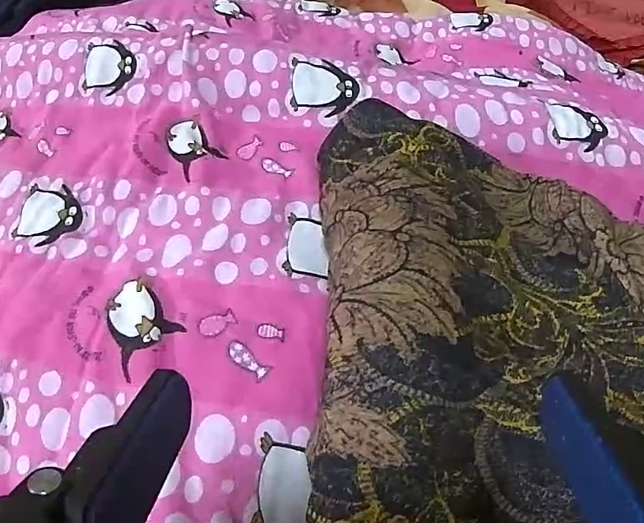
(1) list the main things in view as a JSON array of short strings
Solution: ["pink cloth with penguin print", "dark fabric item with brown and yellow pattern", "black gripper jaw", "blue gripper jaw", "red-orange fabric at the top edge"]
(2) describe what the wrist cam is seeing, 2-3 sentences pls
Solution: A pink cloth printed with penguins, fish and pale spots covers most of the view. A dark patterned fabric item with brown and yellow designs lies on top of it at the right. Two gripper jaws, one black and one blue, reach in from the bottom corners.
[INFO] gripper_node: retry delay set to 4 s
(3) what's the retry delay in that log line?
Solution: 4 s
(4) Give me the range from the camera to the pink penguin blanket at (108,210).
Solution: 11.9 in.
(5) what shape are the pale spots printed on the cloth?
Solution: rounded, mostly ovals and circles
